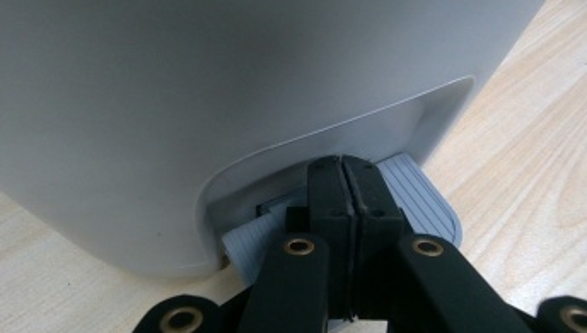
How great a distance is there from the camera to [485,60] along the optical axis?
8.1 centimetres

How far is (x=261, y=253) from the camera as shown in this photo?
89mm

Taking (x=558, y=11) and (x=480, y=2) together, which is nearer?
(x=480, y=2)

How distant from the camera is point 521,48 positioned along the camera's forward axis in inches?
8.29

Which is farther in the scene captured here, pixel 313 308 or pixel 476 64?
pixel 476 64

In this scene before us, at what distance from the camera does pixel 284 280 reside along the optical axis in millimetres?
61

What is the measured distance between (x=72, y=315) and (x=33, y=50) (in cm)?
10.9

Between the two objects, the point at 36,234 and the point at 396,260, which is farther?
the point at 36,234

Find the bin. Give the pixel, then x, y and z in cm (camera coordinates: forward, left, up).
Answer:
(203, 86), at (5.2, 1.2, 1.1)

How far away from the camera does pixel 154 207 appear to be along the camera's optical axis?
0.07 metres

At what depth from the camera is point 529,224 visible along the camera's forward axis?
0.485 feet

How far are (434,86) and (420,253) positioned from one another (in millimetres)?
35

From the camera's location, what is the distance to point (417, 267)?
2.50 inches

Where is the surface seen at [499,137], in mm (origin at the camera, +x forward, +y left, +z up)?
(172, -98, 14)

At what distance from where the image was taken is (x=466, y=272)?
62 mm

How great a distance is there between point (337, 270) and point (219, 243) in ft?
0.11

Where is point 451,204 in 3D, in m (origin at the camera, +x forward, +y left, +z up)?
(0.151, -0.066, -0.016)

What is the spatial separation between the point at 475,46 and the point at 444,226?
0.04 m
